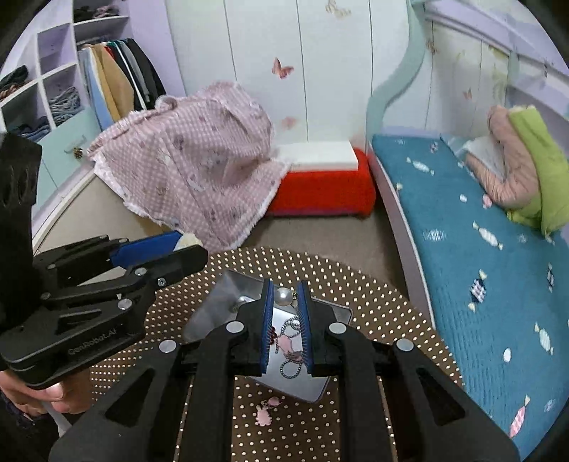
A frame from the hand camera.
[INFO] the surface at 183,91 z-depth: 1059 millimeters
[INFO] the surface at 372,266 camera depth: 1094 millimeters
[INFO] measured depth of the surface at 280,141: 1355 millimeters
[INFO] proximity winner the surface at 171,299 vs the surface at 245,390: the surface at 245,390
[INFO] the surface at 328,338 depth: 70 millimeters
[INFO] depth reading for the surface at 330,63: 948 millimeters
